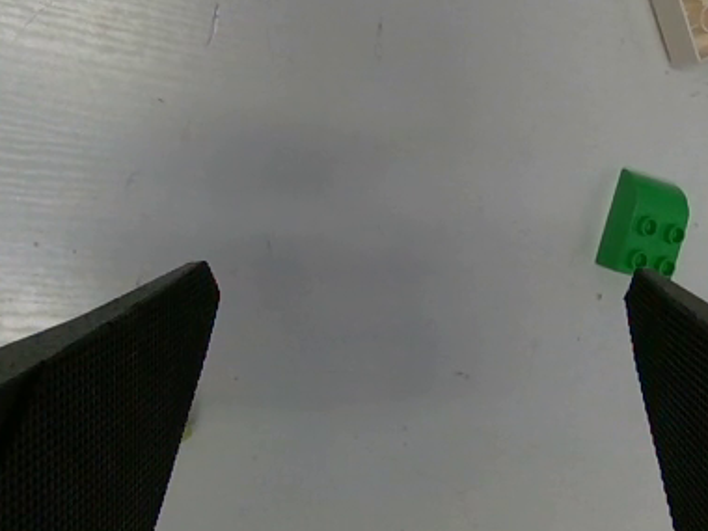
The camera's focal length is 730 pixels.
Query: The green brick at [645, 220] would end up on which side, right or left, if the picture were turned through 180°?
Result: Left.
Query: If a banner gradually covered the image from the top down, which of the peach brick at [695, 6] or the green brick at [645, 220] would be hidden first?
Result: The peach brick.
